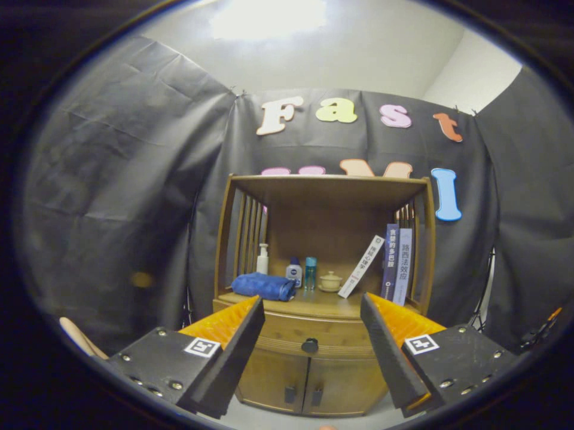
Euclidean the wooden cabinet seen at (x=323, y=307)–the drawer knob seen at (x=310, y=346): 14.1 centimeters
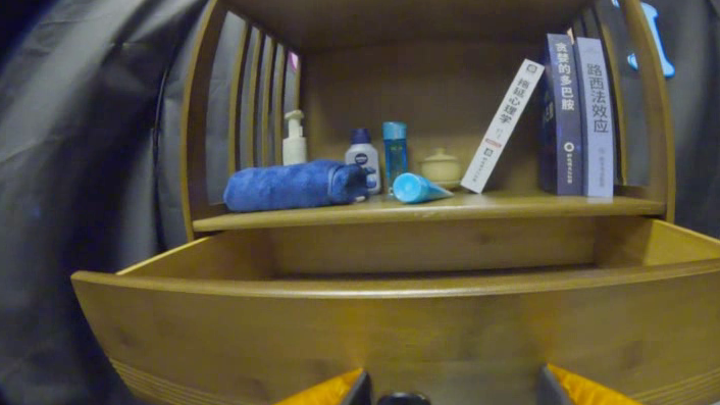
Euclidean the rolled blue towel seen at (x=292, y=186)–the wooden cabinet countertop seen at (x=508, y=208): 24.6 centimeters
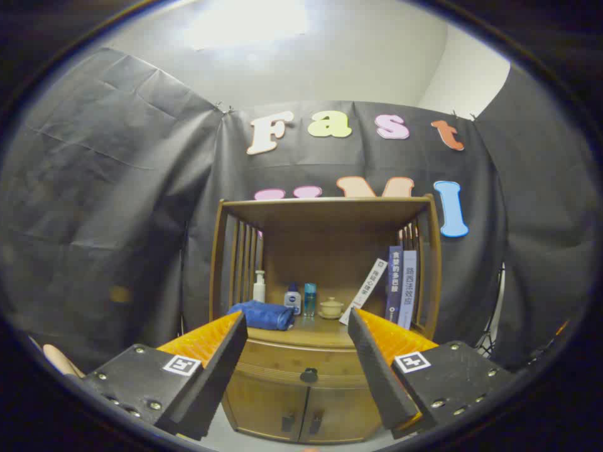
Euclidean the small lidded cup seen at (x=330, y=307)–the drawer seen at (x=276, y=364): 30.4 centimeters
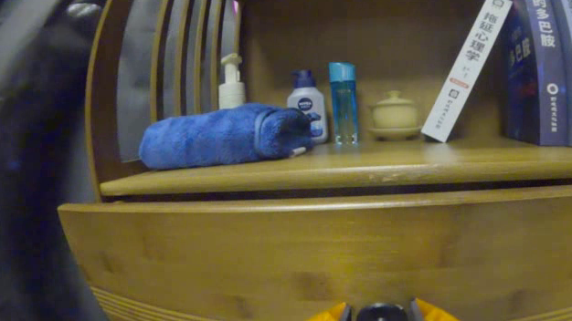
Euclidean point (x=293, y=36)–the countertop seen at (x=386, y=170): 47.1 centimeters
